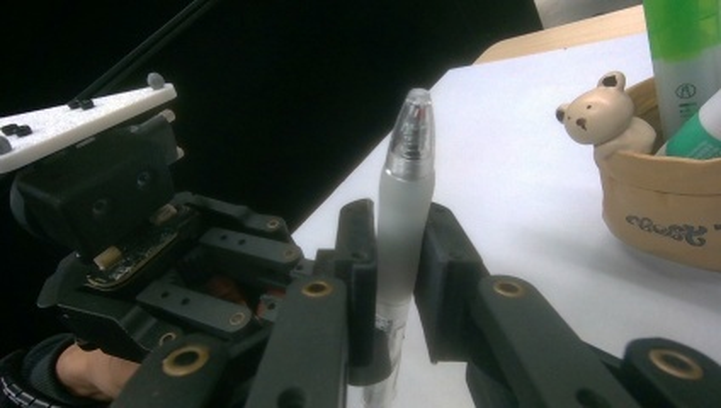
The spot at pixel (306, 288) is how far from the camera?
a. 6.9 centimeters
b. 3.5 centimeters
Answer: a
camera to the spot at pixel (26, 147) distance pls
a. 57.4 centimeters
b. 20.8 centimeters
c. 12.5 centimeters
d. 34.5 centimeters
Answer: c
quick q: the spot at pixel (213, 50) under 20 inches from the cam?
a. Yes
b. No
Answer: b
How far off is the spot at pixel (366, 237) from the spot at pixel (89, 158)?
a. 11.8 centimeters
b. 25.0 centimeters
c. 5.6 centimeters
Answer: a
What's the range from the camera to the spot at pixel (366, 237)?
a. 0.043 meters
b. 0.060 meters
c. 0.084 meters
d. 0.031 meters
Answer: c
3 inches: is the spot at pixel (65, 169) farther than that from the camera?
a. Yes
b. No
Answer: a
